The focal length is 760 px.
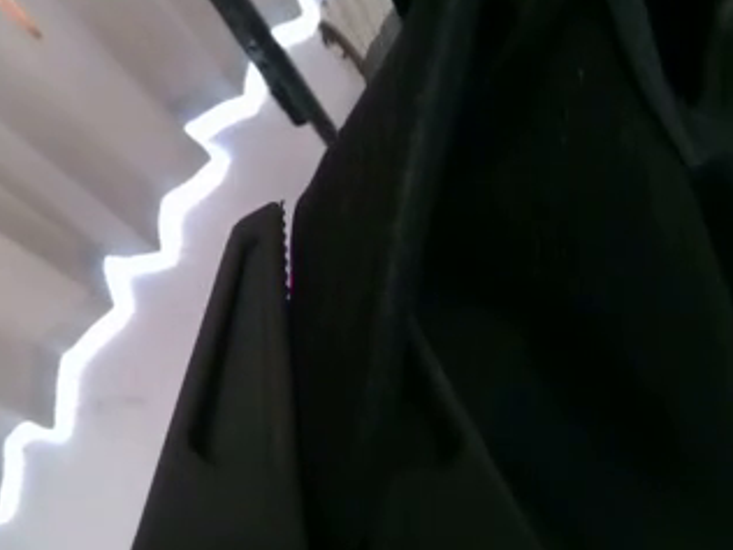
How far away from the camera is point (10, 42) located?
1.211m

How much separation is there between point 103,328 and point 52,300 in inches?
4.63

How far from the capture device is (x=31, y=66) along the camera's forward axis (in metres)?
1.261

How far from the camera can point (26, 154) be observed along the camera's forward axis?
129.9cm

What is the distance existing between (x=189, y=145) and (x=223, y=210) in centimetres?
22.4

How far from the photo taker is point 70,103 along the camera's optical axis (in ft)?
4.454

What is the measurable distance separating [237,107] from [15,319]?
651mm

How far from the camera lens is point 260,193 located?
4.816ft

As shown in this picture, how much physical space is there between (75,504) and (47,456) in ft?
0.406

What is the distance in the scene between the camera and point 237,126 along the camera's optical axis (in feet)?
5.206

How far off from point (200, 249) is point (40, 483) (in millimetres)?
537

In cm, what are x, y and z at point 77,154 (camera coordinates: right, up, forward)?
(-56.5, 23.7, 139.9)

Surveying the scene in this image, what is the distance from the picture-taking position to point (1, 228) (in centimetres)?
129.6

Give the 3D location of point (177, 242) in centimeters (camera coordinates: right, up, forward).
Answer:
(-38.7, 6.5, 149.5)

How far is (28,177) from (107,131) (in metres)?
0.203

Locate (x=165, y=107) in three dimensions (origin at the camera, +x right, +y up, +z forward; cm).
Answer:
(-43.3, 36.0, 156.8)

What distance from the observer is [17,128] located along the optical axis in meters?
1.268

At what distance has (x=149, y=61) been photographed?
4.934ft
